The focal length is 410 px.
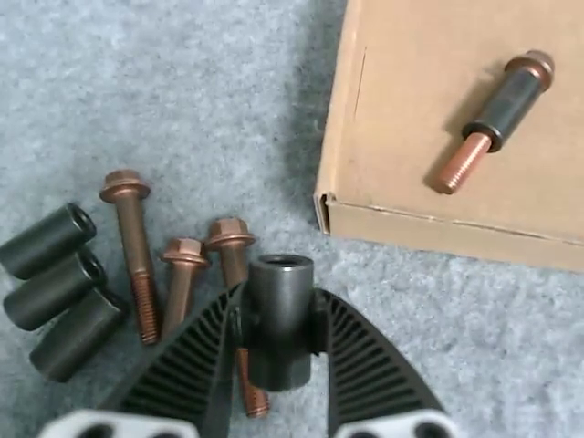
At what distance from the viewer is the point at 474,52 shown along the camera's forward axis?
200 mm

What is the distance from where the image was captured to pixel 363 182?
17.9 cm

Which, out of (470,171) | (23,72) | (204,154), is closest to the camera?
(470,171)

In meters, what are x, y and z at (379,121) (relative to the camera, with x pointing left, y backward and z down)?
(-0.035, -0.190, -0.045)

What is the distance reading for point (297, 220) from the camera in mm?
177

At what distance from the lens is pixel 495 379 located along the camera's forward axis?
14.8 centimetres

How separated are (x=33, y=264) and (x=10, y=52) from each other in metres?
0.14

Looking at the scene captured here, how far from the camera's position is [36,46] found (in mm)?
226

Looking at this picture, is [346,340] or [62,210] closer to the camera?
[346,340]

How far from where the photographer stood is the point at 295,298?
115mm

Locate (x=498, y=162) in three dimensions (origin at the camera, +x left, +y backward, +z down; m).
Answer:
(-0.084, -0.178, -0.024)

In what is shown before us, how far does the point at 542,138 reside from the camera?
7.10 inches

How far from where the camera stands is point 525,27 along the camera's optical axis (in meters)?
0.20

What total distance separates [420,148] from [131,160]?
0.438ft

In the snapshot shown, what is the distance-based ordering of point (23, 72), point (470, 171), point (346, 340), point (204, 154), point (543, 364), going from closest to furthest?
point (346, 340)
point (543, 364)
point (470, 171)
point (204, 154)
point (23, 72)

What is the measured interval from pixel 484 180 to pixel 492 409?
0.293 ft

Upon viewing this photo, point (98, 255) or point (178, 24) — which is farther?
point (178, 24)

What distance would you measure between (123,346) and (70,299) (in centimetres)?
2.8

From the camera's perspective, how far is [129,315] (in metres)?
0.17

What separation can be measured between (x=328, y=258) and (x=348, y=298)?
18mm

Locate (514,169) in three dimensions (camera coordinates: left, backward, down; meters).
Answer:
(-0.090, -0.176, -0.021)

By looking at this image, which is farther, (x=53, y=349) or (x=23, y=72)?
(x=23, y=72)

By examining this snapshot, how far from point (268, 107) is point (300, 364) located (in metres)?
0.13
